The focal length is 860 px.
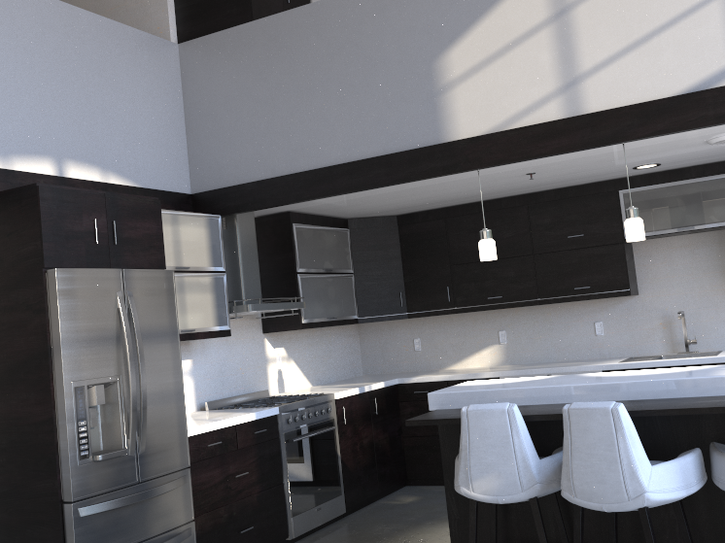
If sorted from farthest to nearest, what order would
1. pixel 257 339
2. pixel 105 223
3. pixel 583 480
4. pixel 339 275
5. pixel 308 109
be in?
pixel 339 275 → pixel 257 339 → pixel 308 109 → pixel 105 223 → pixel 583 480

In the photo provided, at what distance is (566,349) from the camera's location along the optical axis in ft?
23.6

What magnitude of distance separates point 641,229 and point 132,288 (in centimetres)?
276

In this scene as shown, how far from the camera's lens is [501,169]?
18.7 ft

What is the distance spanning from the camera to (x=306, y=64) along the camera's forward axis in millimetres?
5658

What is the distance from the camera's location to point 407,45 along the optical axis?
5318 millimetres

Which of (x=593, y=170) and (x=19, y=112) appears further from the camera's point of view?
(x=593, y=170)

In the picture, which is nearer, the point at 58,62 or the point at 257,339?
the point at 58,62

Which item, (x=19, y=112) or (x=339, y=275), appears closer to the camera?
(x=19, y=112)

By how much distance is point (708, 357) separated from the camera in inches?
238

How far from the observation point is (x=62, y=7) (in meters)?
5.20

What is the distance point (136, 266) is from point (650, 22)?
10.1ft

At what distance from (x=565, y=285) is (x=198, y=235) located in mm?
2987

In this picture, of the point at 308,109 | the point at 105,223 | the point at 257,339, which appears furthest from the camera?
the point at 257,339

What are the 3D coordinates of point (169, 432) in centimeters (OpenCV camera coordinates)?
(-103, 86, 461)

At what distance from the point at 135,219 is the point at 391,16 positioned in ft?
6.75

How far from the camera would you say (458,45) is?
5163 millimetres

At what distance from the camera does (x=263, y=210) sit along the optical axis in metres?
6.45

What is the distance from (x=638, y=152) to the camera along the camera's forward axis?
561 cm

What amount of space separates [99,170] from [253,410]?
1785 millimetres

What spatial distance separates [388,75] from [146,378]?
237 cm

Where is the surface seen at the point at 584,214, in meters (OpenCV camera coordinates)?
(1.75, -0.45, 6.79)

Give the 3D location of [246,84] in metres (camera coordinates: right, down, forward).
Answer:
(-0.80, -1.29, 5.88)
